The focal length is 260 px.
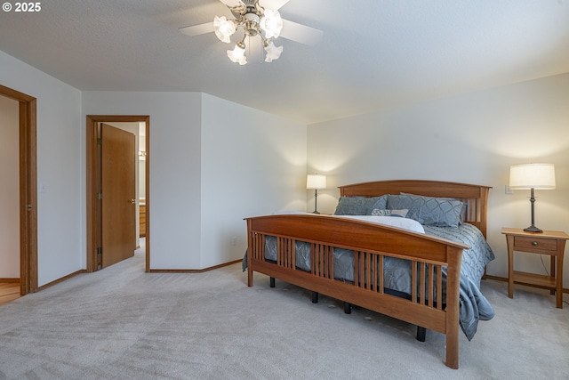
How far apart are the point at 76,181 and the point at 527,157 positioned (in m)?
5.38

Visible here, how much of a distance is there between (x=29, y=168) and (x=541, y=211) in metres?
5.45

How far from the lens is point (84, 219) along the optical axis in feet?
10.9

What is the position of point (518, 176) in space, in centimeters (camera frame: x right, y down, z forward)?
(236, -13, 260)

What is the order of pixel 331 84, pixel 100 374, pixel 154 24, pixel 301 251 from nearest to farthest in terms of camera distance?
pixel 100 374, pixel 154 24, pixel 301 251, pixel 331 84

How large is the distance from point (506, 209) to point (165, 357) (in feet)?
12.2

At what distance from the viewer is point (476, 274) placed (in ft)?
6.66

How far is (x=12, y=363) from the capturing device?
1.58 m

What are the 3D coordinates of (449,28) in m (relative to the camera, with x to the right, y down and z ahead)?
(1.24, -1.21, 1.94)

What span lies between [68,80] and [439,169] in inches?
185

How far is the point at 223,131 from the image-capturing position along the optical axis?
3621 millimetres

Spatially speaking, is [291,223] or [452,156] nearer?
[291,223]

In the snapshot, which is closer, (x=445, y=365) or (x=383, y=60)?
(x=445, y=365)

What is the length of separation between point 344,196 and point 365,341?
267 centimetres

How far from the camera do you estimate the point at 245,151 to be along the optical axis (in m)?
3.93

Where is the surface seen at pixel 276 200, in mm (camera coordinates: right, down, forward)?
(-131, 185, 4473)

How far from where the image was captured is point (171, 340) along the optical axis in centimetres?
182

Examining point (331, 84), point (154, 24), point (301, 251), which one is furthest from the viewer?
point (331, 84)

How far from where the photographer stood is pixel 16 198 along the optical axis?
3004 mm

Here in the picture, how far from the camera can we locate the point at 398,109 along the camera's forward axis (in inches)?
151

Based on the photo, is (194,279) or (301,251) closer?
(301,251)

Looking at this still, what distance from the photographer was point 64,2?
1682mm

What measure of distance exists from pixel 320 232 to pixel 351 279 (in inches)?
17.8
